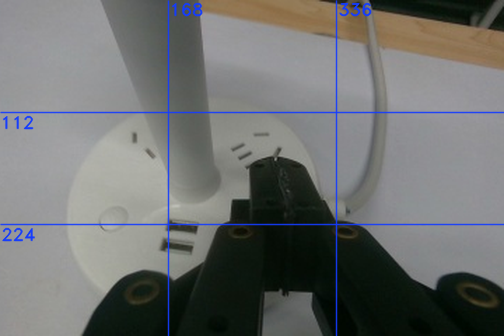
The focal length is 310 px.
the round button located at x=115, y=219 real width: 1.1 cm
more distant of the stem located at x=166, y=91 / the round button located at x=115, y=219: The round button
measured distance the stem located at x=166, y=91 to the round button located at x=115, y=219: 7.1 cm
